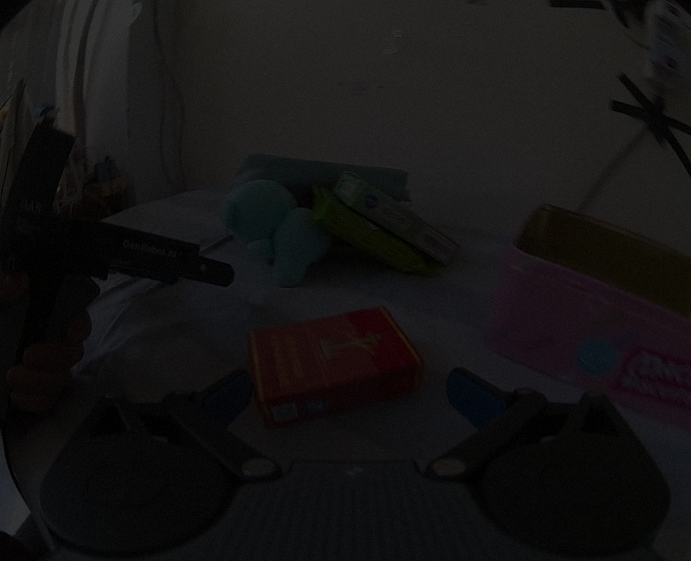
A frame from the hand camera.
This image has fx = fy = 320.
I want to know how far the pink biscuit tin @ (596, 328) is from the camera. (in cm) 14.6 cm
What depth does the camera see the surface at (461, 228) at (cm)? 44.8 cm
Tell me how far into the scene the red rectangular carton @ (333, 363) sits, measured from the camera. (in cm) 15.5 cm
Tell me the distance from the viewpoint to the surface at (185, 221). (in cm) 43.4 cm
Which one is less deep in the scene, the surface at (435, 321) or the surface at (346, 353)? the surface at (346, 353)
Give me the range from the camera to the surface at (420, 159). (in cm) 47.1 cm
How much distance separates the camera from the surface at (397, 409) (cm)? 15.7 cm
